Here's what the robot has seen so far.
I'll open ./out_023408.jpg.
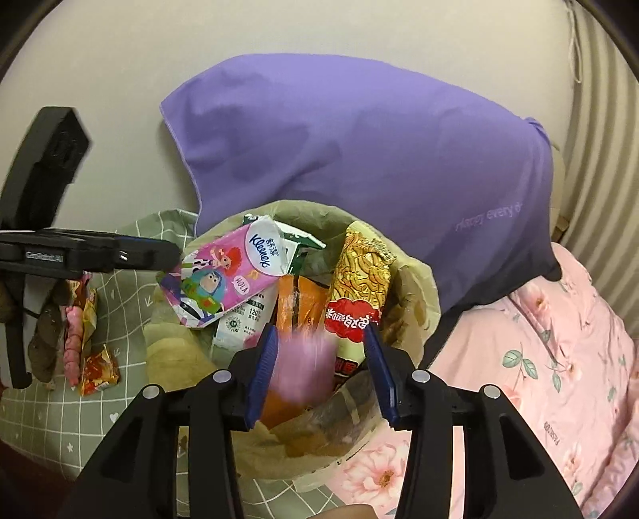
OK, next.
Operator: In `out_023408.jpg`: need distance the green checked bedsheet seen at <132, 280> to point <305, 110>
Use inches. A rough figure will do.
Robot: 13 inches
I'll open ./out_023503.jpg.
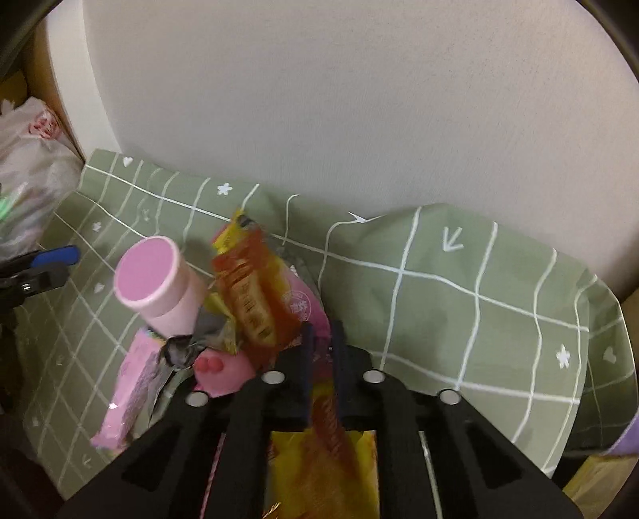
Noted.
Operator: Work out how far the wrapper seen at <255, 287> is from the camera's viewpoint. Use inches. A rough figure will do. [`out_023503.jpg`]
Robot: 4 inches
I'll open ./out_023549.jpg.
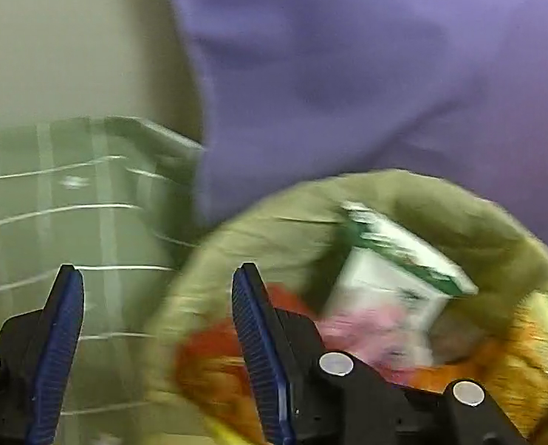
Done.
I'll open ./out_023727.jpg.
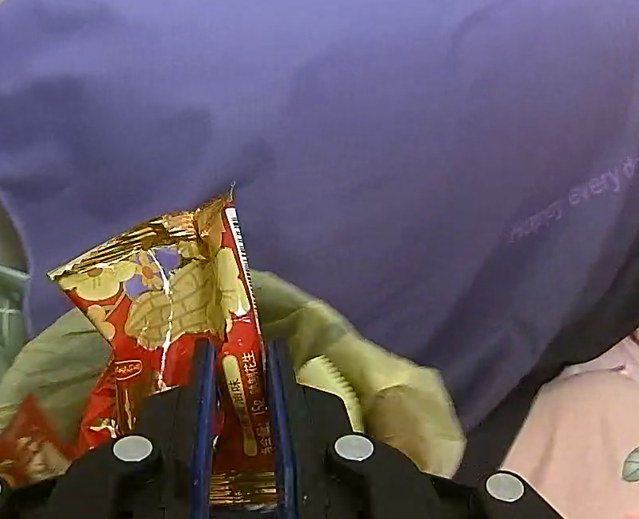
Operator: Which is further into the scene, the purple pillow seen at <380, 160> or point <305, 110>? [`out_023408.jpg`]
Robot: the purple pillow seen at <380, 160>
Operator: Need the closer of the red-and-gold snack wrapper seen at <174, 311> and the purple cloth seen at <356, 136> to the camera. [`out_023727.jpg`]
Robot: the red-and-gold snack wrapper
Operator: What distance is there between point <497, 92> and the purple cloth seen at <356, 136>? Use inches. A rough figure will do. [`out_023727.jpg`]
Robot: 6 inches
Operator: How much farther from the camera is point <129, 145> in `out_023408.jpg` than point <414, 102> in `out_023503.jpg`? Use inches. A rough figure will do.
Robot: 6 inches
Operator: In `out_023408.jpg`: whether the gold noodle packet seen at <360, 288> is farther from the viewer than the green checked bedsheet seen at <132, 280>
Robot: no
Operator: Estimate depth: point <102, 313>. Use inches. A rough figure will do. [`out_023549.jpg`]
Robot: 11 inches
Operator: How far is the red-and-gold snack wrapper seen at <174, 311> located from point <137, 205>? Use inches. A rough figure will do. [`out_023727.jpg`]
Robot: 8 inches
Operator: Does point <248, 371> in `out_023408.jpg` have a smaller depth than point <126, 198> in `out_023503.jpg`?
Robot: yes
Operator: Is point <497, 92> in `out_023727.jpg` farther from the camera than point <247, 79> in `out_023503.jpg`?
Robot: yes
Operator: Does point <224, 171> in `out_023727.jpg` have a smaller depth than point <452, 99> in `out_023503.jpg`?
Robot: no
